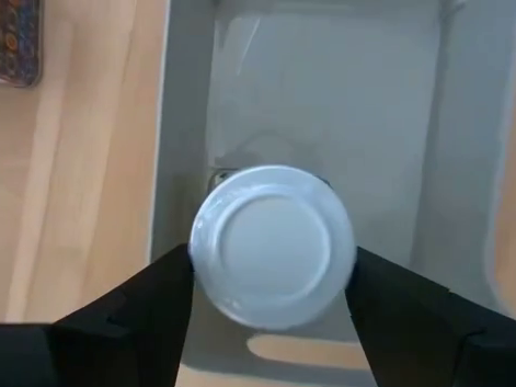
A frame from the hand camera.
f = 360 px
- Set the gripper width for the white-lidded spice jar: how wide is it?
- approx. 4.3 cm
